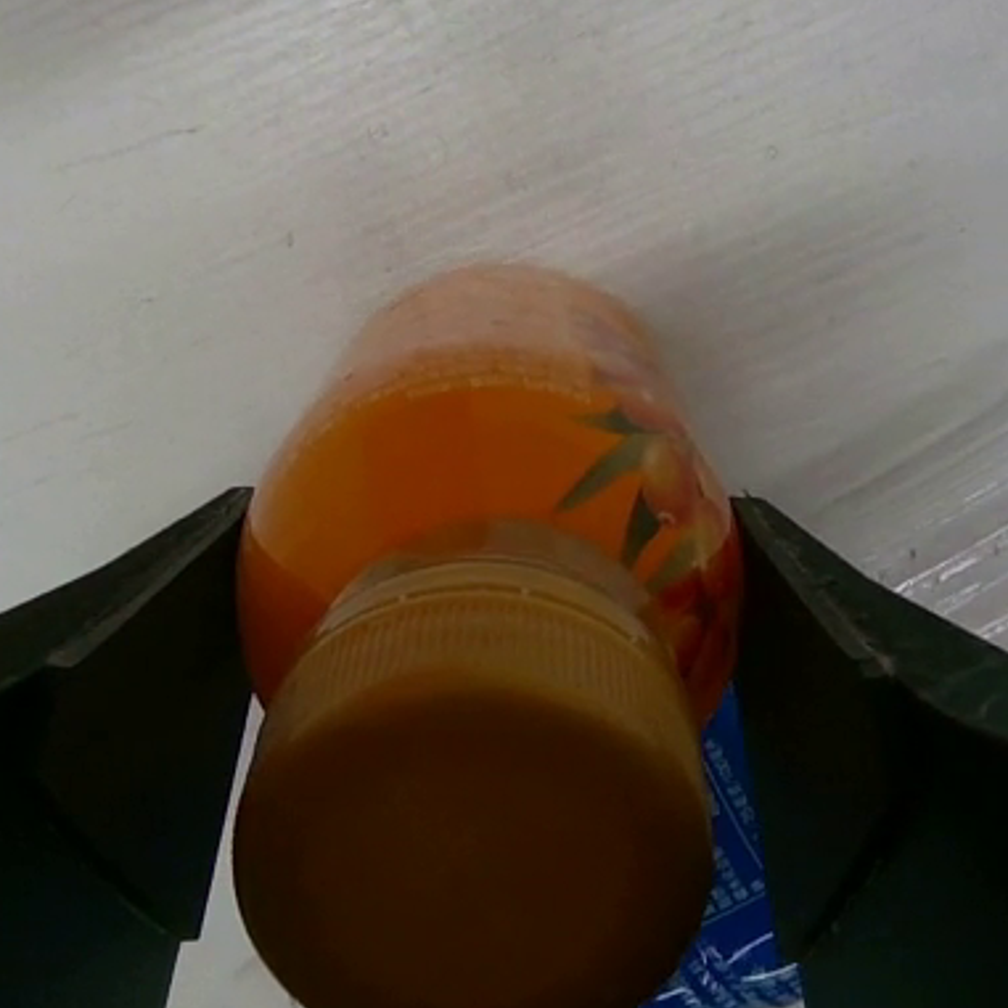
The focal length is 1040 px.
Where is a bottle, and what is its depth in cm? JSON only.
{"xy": [490, 575], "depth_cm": 9.3}
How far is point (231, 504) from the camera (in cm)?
14.1
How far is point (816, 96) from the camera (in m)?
0.176
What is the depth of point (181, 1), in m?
0.172
